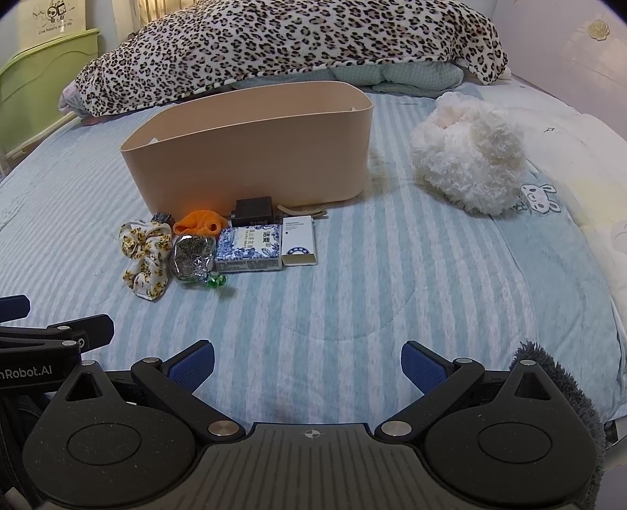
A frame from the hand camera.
**Tell which is farther away: the orange cloth at column 200, row 222 or the leopard-print blanket at column 290, row 47. Answer in a sentence.**
Out of the orange cloth at column 200, row 222 and the leopard-print blanket at column 290, row 47, the one further from the camera is the leopard-print blanket.

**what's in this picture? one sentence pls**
A robot gripper faces a striped bed holding a beige tub, a group of small items and a fluffy white object.

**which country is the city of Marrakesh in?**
Marrakesh is in Morocco.

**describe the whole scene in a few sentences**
A bed with a blue and white striped cover has a beige tub on it, with a row of small items in front, including a floral scrunchie, an orange fabric item and a couple of small boxes. A fluffy white object sits to the right and a leopard-print fabric lies across the back. Black gripper jaws with blue pads come in from the bottom of the frame.

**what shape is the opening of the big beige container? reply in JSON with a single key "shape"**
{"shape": "rounded rectangle"}

**Less than 10 centimetres from the camera: is that where the floral scrunchie at column 143, row 255 is? Answer yes or no.**
No

